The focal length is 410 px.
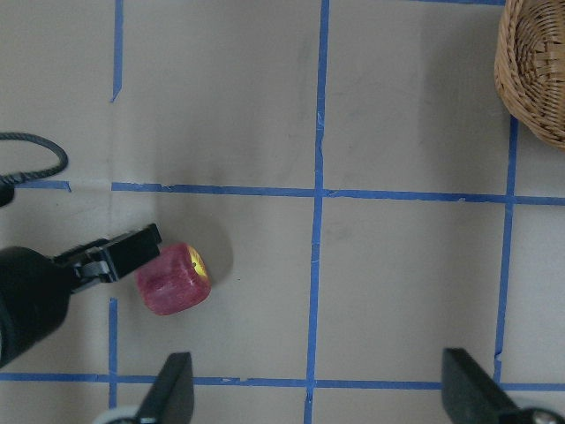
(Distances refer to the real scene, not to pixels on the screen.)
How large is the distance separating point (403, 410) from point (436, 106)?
38.1 centimetres

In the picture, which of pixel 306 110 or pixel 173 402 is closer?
pixel 173 402

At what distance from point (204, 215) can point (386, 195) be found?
0.222m

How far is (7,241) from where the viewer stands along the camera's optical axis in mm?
494

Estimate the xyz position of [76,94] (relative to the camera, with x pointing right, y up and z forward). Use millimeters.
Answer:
(-246, 139, 484)

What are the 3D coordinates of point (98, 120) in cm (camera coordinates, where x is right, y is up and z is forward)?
(-22.0, 10.8, 48.7)

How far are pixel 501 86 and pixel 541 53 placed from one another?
7.9 cm

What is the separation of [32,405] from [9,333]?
1.070 feet

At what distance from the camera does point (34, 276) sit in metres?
0.300

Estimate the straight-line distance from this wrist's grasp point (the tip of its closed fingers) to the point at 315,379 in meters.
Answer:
0.386

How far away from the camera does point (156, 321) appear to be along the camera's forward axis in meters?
0.505

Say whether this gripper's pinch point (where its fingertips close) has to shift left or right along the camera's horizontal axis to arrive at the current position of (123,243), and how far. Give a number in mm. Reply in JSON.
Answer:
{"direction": "left", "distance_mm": 157}

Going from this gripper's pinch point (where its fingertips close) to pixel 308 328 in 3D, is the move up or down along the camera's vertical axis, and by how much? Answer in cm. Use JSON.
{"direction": "down", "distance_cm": 8.6}

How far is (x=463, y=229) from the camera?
1.657 ft

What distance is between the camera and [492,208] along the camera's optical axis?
50.4 cm

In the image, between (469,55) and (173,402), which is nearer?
(173,402)

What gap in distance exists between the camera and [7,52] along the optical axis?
0.479 metres

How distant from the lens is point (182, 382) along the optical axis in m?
0.132

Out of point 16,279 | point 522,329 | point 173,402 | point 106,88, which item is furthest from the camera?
point 522,329

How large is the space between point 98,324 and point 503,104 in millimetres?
561

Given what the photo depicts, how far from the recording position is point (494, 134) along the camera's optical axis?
0.498 meters

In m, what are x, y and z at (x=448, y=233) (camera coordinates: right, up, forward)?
(0.202, -0.027, 0.505)

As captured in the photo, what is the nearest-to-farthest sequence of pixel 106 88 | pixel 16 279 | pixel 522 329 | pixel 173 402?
pixel 173 402 → pixel 16 279 → pixel 106 88 → pixel 522 329

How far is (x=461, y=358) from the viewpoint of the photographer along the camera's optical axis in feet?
0.441

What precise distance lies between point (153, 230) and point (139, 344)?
174 mm

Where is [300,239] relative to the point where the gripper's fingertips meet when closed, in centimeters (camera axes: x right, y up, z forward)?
(0.8, 2.4, 34.1)

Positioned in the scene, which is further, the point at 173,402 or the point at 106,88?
the point at 106,88
